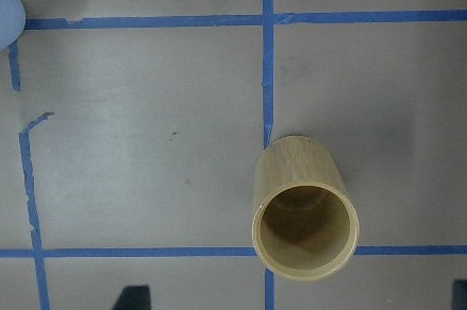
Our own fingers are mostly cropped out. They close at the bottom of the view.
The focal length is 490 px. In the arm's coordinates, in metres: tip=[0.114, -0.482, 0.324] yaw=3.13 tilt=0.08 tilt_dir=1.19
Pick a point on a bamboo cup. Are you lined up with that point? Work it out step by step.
Bamboo cup: at (305, 223)
Where the gripper would land: (284, 119)
Error right in the picture ≈ 0.019 m
Error up in the picture ≈ -0.093 m
Picture right, in the arm's axes = (cos(yaw), sin(yaw)) = (cos(3.13), sin(3.13)) = (-1.000, 0.012)
Picture up, in the arm's axes = (-sin(yaw), cos(yaw)) = (-0.012, -1.000)
Move = error right * picture right + error up * picture up = 0.019 * (-1.000, 0.012) + (-0.093) * (-0.012, -1.000) = (-0.018, 0.093) m
Goal = tip + move = (0.114, -0.482) + (-0.018, 0.093) = (0.096, -0.389) m
Distance to move = sqrt((-0.018)^2 + 0.093^2) = 0.095 m
Lined up (within 0.02 m)? 0.095 >= 0.02, so no
